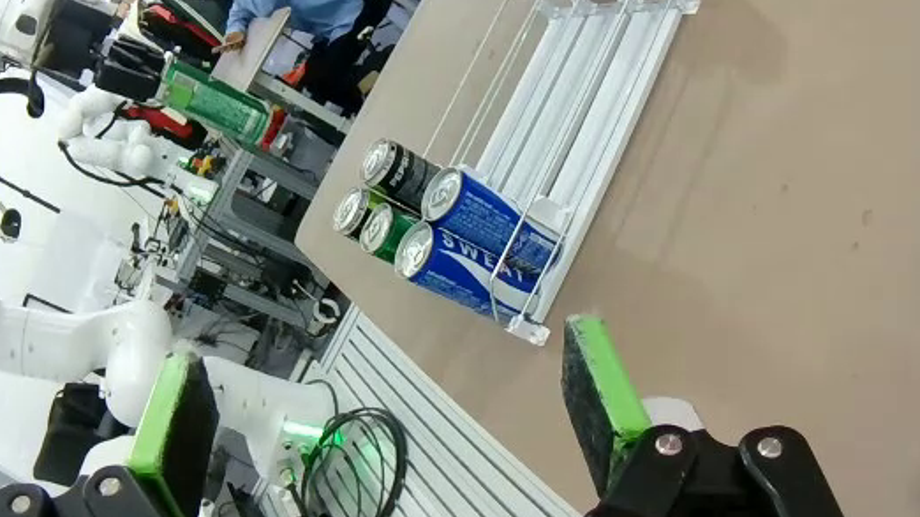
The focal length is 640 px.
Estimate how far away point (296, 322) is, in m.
2.820
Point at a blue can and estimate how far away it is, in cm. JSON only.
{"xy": [460, 203], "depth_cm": 53.2}
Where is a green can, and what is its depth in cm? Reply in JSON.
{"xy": [386, 224], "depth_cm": 60.5}
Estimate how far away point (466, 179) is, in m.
0.543
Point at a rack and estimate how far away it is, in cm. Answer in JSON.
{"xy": [547, 133], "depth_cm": 70.2}
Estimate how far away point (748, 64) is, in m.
0.516
